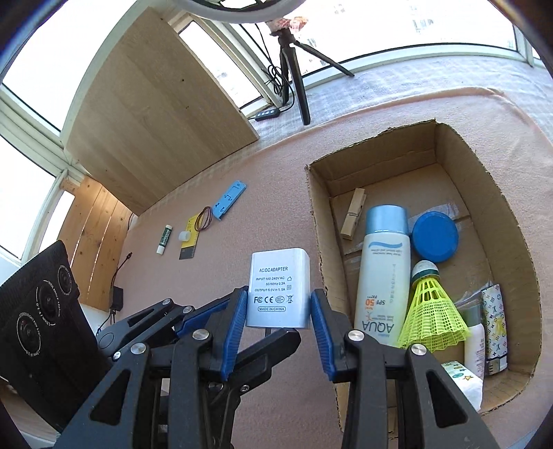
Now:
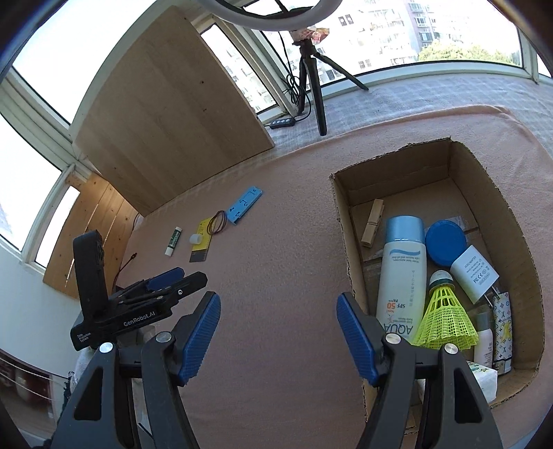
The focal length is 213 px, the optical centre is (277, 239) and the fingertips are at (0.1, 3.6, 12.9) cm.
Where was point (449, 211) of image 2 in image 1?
[437, 199]
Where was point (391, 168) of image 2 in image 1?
[372, 154]
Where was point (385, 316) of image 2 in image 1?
[363, 313]
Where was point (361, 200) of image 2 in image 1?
[342, 190]
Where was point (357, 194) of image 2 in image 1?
[337, 184]
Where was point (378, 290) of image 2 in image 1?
[357, 285]
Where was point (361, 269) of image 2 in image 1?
[341, 263]
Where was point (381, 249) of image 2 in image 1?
[361, 242]
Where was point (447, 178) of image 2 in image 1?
[435, 163]
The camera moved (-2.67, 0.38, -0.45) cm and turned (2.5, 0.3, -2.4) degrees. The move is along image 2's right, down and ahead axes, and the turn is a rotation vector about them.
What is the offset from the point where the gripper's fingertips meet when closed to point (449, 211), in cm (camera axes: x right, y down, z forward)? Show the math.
In image 1: (437, 199)
Lens distortion: too large to triangulate
Depth by eye: about 18.8 cm
Right of the camera: about 20.0 cm
Down from the camera: about -3.2 cm
Offset = (right, down, depth) - fingertips = (20.0, -3.2, 18.8) - (0.1, 3.6, 12.9) = (19.9, -6.8, 5.9) cm
Between the fingers? no
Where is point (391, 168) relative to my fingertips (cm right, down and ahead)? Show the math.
In image 1: (372, 154)
Lens distortion: too large to triangulate
Depth by eye: about 21.0 cm
Right of the camera: about 13.1 cm
Down from the camera: about -8.2 cm
Offset = (right, down, depth) - fingertips = (13.1, -8.2, 21.0) - (0.1, 3.6, 12.9) = (13.0, -11.8, 8.1) cm
Between the fingers? no
